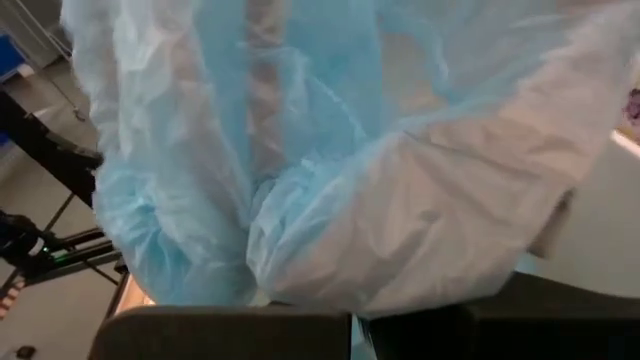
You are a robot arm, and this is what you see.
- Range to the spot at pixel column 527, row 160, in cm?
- 6.1 cm.
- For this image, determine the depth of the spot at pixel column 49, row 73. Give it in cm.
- 399.2 cm.
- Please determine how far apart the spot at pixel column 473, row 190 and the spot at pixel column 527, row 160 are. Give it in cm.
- 1.2 cm.
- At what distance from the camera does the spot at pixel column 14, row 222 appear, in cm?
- 64.2 cm.
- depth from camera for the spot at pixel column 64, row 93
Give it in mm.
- 4063 mm.
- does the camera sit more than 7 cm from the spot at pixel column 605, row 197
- Yep.
